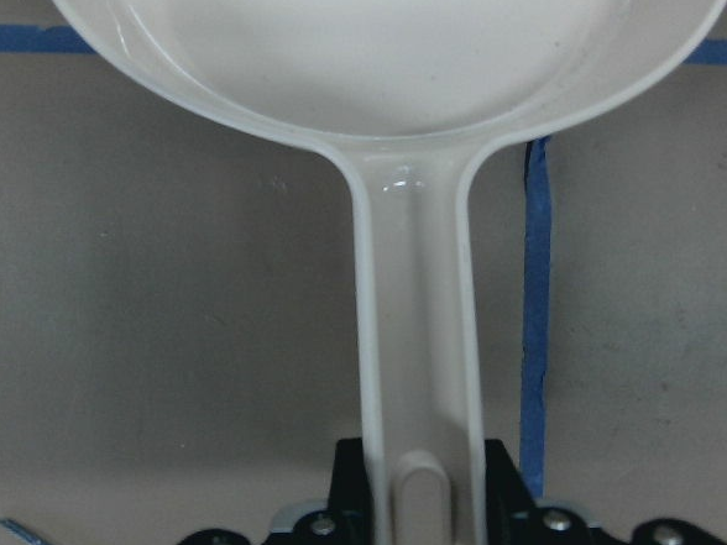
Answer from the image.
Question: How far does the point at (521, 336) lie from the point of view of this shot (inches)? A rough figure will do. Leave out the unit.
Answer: 9

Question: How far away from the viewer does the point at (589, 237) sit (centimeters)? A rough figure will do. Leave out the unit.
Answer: 22

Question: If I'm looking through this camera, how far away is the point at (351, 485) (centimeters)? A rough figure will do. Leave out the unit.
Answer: 13

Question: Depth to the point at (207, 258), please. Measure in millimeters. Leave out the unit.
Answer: 218

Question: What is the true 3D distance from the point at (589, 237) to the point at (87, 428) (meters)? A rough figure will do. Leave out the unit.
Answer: 0.21

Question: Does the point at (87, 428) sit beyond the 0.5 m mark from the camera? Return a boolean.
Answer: False

